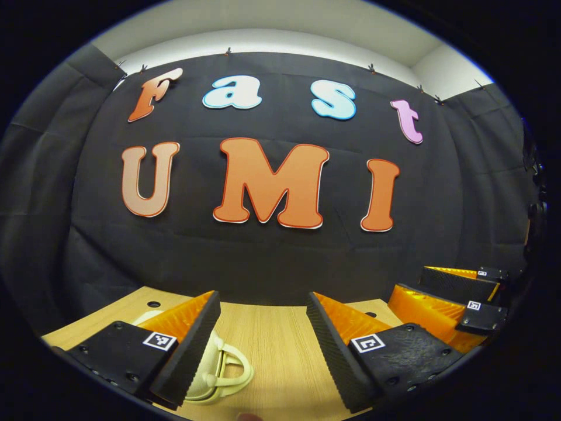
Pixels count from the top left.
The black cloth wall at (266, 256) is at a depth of 65cm.
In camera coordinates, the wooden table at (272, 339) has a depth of 47cm.
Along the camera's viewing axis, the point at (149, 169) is 56cm out.
